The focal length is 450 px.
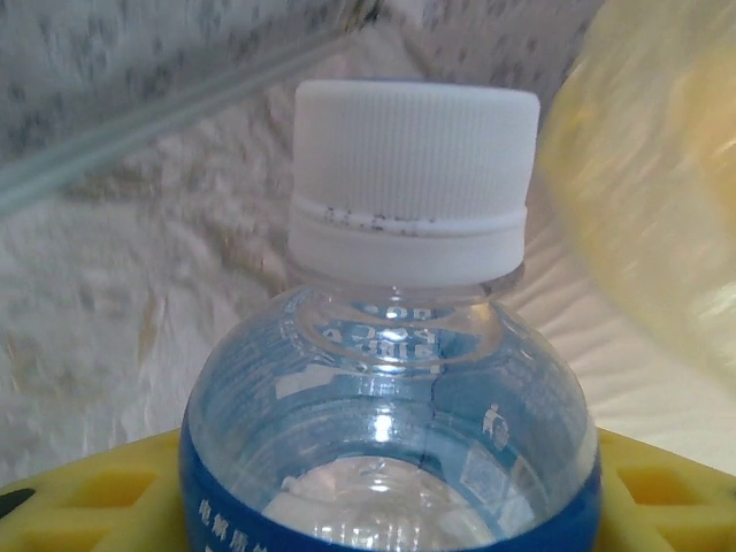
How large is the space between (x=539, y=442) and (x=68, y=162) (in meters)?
0.364

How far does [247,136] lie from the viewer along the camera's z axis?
1.277ft

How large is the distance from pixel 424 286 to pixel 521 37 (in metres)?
0.530

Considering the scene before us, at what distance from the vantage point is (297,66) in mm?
454

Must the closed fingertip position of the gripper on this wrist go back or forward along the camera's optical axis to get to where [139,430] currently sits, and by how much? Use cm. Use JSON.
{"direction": "forward", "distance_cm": 17.2}

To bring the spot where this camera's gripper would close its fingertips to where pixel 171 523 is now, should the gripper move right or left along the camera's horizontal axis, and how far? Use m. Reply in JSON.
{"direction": "left", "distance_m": 0.030}

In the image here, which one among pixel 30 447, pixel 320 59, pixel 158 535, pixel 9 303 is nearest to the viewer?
pixel 158 535

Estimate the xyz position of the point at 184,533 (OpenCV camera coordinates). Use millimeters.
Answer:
(-28, 38, 67)

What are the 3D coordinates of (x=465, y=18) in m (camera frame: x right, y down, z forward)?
(0.107, -0.302, 0.525)

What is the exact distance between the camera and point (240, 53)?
1.423 ft

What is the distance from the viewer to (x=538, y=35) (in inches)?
19.31

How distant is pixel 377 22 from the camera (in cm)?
55.5

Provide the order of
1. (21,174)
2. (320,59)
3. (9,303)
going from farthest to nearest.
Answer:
1. (320,59)
2. (21,174)
3. (9,303)

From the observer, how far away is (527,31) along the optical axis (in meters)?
0.494

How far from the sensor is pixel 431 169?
0.218 feet

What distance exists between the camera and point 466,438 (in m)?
0.072

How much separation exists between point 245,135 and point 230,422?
1.179ft

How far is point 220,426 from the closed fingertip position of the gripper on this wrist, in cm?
3.5

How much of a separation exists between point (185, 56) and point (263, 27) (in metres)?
0.098

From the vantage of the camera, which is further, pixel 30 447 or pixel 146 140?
pixel 146 140

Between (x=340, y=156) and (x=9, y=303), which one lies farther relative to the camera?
(x=9, y=303)

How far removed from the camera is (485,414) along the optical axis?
0.073 meters

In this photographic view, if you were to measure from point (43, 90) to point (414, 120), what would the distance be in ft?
1.225

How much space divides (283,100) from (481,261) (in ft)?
1.311

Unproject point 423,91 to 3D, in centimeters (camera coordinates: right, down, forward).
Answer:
(0.7, -2.7, 6.5)

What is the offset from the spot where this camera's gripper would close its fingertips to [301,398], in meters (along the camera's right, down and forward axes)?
(-0.013, -0.015, -0.018)

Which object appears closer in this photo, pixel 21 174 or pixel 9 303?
pixel 9 303
